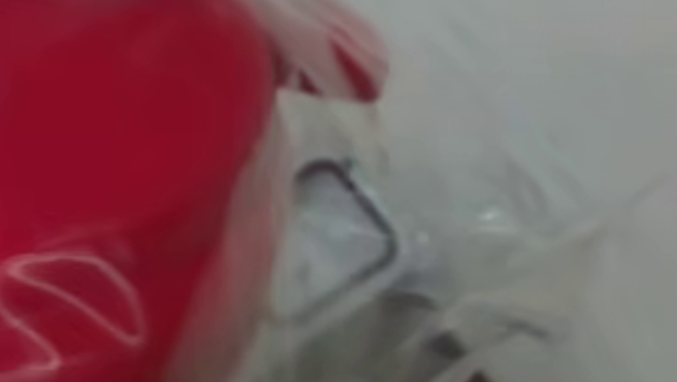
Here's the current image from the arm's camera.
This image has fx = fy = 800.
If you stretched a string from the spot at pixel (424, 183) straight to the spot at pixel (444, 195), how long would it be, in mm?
15 millimeters.
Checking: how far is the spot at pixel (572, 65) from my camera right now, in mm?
409 millimeters.
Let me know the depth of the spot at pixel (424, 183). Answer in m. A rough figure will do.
0.50 meters.
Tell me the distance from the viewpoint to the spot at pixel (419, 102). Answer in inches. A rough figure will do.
19 inches.
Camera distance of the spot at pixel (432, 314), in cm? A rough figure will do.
52 centimeters.
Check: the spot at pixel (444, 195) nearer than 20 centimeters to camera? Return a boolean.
False
